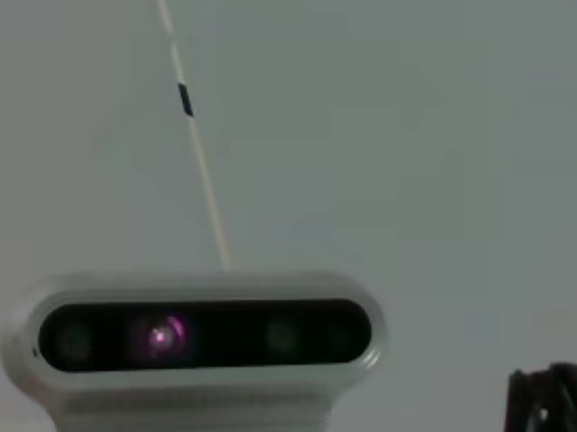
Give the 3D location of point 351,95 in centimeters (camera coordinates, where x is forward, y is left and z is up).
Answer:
(74.5, -3.7, 7.1)

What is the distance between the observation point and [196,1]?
0.722m

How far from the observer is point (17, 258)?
739 millimetres

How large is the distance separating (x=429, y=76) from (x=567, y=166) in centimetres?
10.5

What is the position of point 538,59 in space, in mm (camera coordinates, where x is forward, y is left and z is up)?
(757, -151, 94)

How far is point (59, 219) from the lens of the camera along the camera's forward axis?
74.0cm

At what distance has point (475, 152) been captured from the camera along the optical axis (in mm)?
763

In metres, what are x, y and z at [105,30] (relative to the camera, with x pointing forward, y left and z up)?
(0.718, 0.103, 0.105)

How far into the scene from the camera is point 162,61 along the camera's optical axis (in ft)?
2.381

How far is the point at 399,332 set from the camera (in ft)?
2.554

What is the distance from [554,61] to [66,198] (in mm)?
301

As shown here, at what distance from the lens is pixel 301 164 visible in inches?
29.59

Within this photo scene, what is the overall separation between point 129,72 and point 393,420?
0.267 meters

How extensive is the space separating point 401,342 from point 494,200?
104 millimetres

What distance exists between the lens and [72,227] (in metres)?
0.742

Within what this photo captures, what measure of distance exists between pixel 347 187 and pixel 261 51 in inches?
3.82

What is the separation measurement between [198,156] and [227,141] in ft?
0.063

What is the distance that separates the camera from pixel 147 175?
29.14 inches
